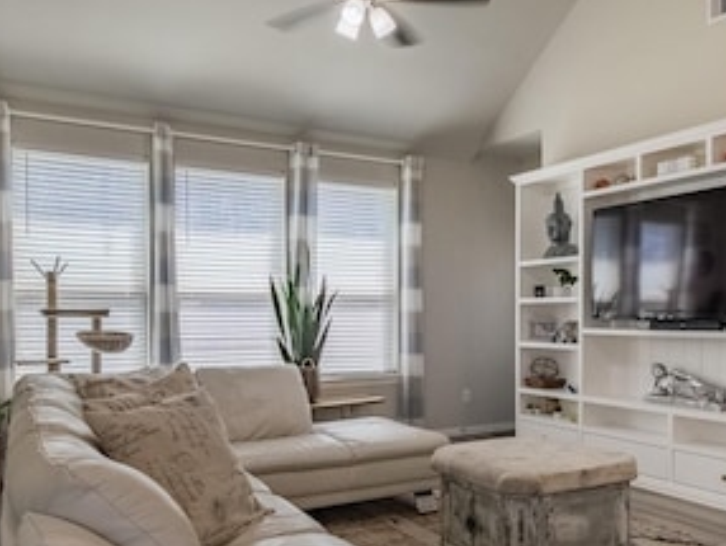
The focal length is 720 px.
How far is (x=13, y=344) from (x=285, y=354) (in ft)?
6.32

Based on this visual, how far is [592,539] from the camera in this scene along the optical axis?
2.71m

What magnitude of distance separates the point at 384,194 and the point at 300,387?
284 centimetres

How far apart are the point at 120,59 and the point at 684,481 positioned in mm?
4634

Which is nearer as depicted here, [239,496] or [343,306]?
[239,496]

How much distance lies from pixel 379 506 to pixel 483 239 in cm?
355

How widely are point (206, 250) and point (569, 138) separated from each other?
3.01 m

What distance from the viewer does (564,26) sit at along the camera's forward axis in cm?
583

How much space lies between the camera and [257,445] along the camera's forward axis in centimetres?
383

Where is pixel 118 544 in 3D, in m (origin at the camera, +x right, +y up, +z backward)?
(-0.45, -0.52, -1.39)

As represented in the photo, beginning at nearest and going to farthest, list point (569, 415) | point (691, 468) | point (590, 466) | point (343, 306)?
1. point (590, 466)
2. point (691, 468)
3. point (569, 415)
4. point (343, 306)

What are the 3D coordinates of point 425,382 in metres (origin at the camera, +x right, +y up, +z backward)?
(0.60, -1.03, -6.61)

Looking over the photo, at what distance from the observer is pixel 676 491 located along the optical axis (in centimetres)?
410

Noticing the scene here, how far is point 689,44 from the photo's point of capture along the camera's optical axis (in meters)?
4.75

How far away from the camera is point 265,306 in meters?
6.16

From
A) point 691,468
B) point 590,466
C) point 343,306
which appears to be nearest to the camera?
point 590,466

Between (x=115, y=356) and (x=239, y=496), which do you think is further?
(x=115, y=356)

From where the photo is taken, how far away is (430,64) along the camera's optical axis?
579 cm

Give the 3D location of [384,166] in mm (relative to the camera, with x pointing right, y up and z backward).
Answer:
(239, 931, -6738)

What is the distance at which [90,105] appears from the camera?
5.79m

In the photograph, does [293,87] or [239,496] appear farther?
[293,87]

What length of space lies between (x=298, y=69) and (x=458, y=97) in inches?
55.1

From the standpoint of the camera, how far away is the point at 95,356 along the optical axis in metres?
5.33
